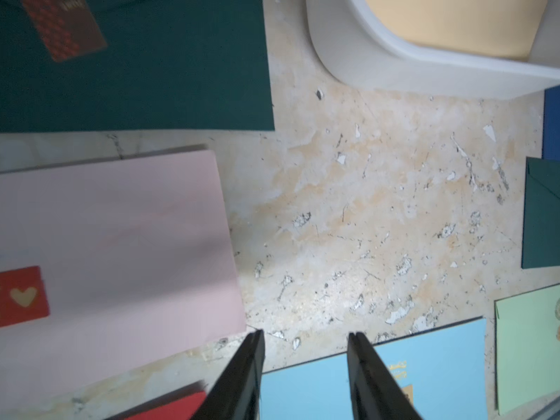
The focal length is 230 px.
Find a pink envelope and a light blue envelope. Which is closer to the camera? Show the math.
Pink envelope: at (111, 236), depth ≈ 13.5 cm
Light blue envelope: at (438, 363), depth ≈ 21.4 cm
Comparison: 13.5 < 21.4
Closer: pink envelope
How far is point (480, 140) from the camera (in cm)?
22.5
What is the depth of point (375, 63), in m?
0.14
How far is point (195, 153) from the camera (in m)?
0.15
